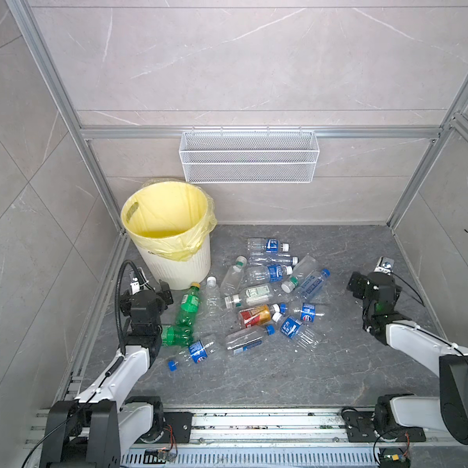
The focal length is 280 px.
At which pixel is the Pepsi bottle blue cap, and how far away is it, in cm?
(197, 351), 82.7 cm
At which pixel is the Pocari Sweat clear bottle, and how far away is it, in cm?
(261, 273), 105.4 cm
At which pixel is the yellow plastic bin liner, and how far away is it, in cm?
(173, 219), 103.3 cm
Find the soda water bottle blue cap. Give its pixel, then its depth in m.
(314, 281), 0.982 m
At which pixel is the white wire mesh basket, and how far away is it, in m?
(271, 163), 0.952 m
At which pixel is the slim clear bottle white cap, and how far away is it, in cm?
(214, 309), 97.3 cm
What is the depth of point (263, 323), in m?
0.923
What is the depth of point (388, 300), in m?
0.692
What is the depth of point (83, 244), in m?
0.992
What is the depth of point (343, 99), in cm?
87.1
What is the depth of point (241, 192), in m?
1.154
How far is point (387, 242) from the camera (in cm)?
118.2
